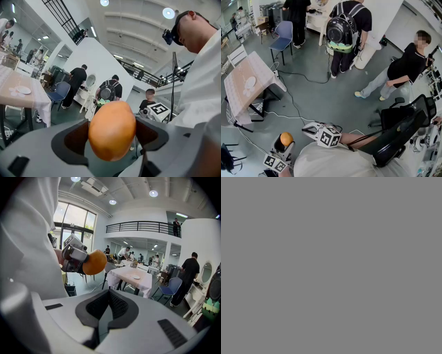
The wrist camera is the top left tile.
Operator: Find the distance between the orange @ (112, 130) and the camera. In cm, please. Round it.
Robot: Close to 6 cm.
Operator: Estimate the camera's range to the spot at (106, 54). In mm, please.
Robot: It's 2727 mm away.
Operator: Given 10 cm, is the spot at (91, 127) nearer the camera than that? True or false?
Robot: true
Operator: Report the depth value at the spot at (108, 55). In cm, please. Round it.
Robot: I'd say 271 cm.
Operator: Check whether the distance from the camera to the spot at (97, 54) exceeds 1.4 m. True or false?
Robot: true
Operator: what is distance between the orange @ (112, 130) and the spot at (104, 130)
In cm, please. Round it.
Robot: roughly 1 cm
